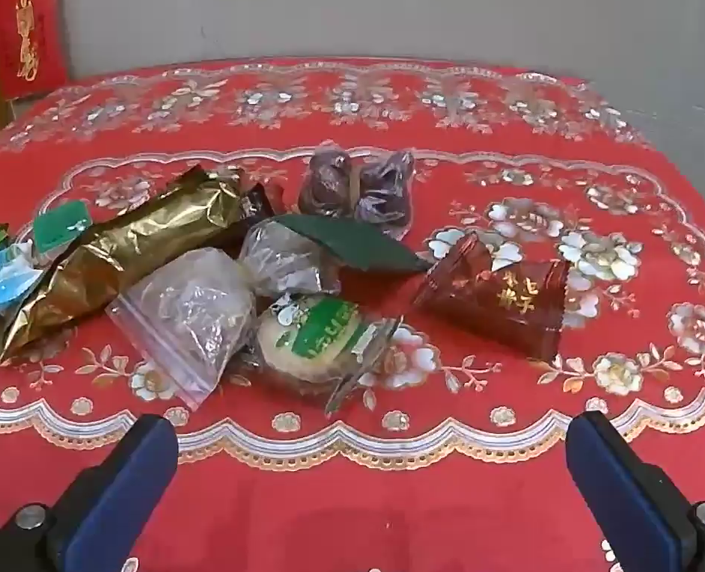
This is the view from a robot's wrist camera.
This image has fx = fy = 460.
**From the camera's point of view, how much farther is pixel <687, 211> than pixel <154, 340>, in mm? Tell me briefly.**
My estimate is 135 mm.

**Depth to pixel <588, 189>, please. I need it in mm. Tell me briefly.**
349 mm.

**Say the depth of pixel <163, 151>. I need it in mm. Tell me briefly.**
Looks like 382 mm.

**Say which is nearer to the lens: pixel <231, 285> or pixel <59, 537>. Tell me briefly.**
Pixel <59, 537>.

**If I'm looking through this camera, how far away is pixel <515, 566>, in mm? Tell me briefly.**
I'd say 146 mm.

